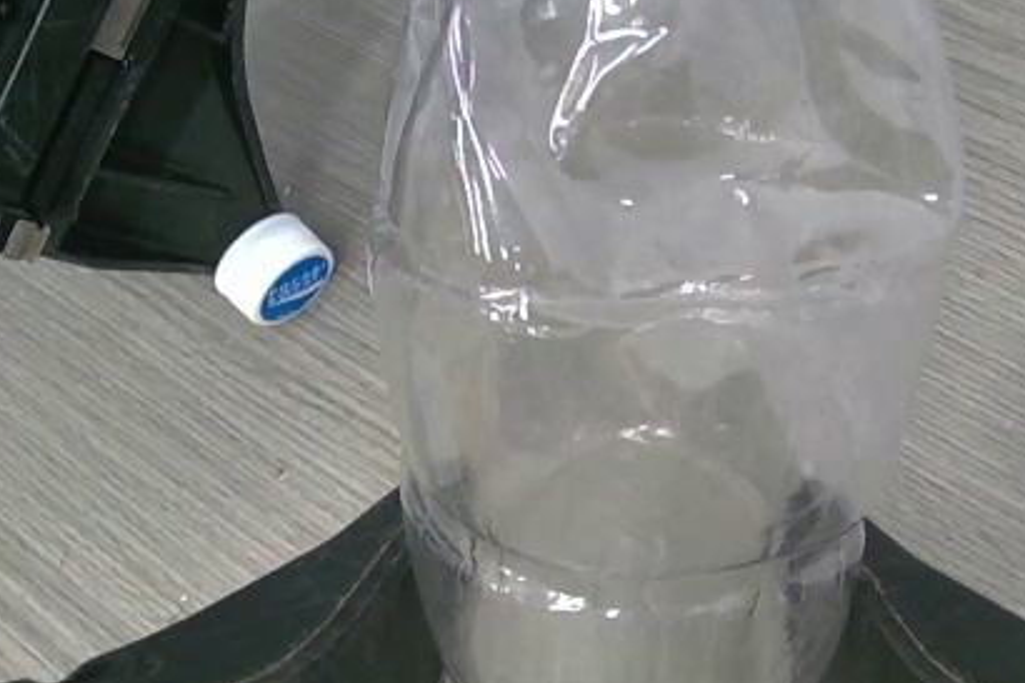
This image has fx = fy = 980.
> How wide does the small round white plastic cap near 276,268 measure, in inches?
Roughly 1.1 in.
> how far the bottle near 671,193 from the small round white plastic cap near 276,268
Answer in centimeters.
16.0 cm
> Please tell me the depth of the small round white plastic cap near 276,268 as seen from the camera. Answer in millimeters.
Around 262 mm.
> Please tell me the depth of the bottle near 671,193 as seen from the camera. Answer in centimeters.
That's 13.9 cm.
